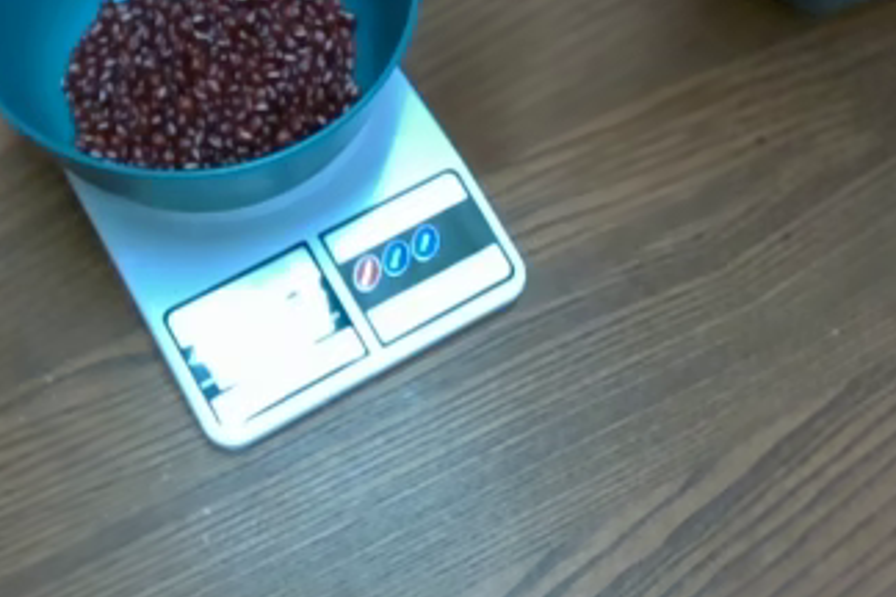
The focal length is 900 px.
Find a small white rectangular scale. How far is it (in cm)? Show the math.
Location: (297, 288)
Edge pixels: (143, 321), (455, 154)
Apparent size = √((455 - 143)² + (321 - 154)²) = 354 px
Real size ≈ 15.2 cm
Depth = focal length × real size / apparent size = 900 × 15.2 / 354 = 38.6 cm
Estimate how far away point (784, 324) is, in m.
0.40
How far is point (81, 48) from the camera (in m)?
0.37
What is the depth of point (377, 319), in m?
0.38
